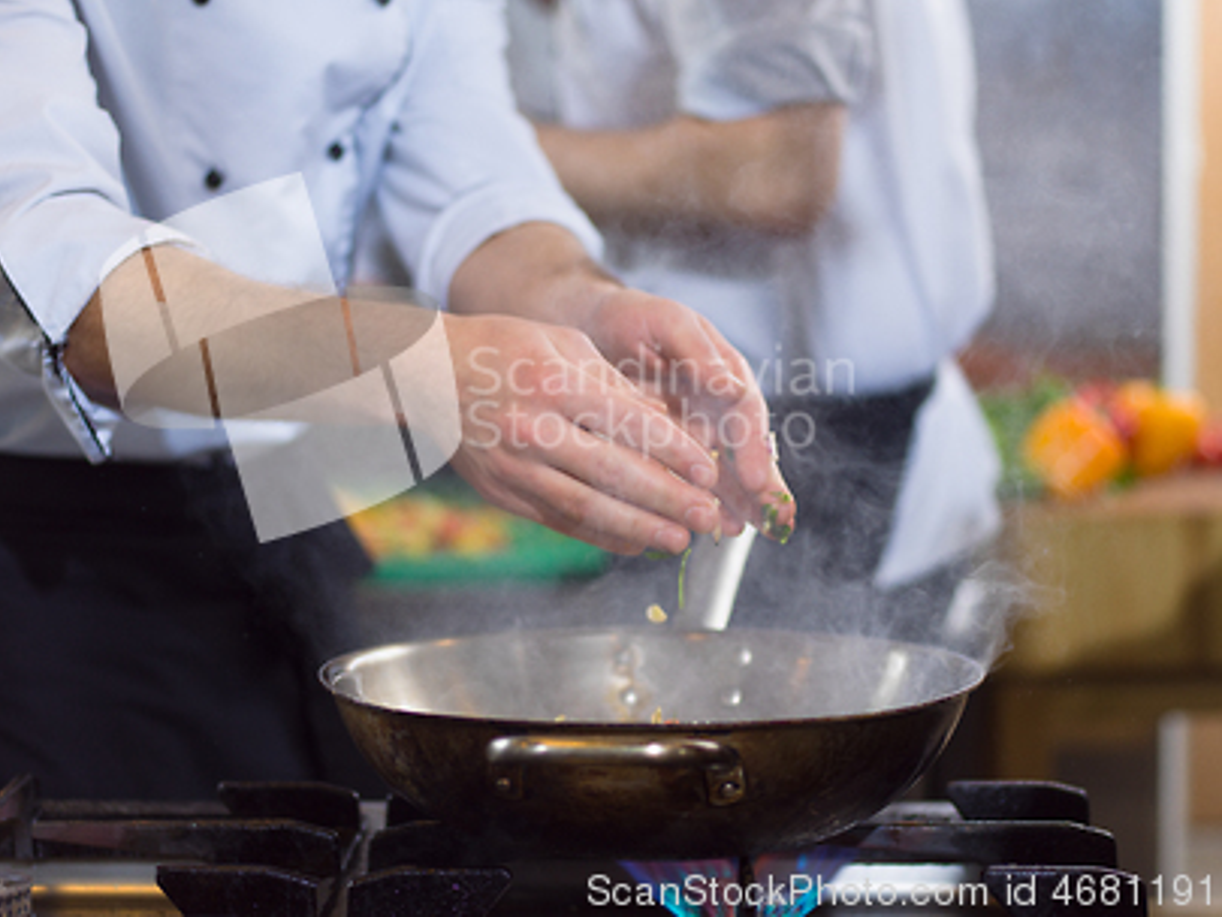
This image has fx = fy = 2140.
The sleeve cuff at x=64, y=297 is at a depth of 1.32 metres.
In the real scene, the wok pan at x=641, y=773 and the sleeve cuff at x=64, y=297 are separated by 0.47 metres, point to point.
The vector from the rolled-up sleeve at x=466, y=128 to the point at x=158, y=589 has a length of 0.42 metres.
The depth of the rolled-up sleeve at x=466, y=128 is 1.63 metres.
Between the point at x=46, y=324 and the wok pan, the one more in the foreground is the wok pan.
Of the two, the point at x=617, y=746 and the point at x=37, y=619, the farther is the point at x=37, y=619.
In the real scene, the point at x=37, y=619 and the point at x=46, y=324 are separated by 0.30 metres, point to point.
The point at x=158, y=589 sits 1.55 metres from the camera.
